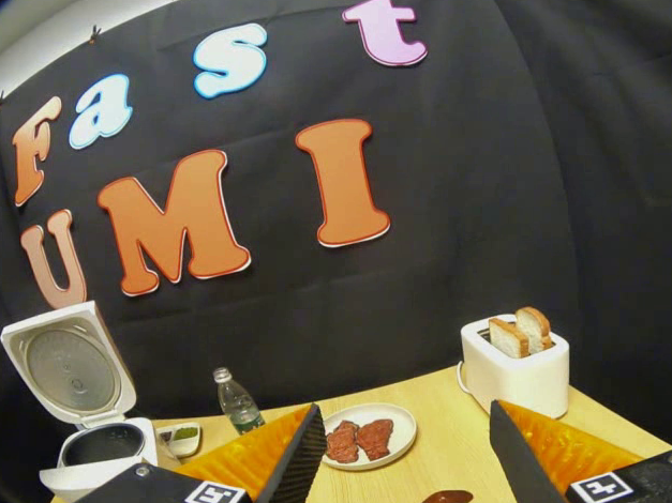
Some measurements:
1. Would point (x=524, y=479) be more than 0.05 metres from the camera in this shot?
Yes.
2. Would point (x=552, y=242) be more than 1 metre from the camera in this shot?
No.
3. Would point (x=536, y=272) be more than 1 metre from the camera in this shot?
No.
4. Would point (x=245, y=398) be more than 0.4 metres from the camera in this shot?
Yes.
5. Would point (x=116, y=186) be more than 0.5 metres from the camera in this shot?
Yes.
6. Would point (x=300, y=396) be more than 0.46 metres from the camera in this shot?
Yes.
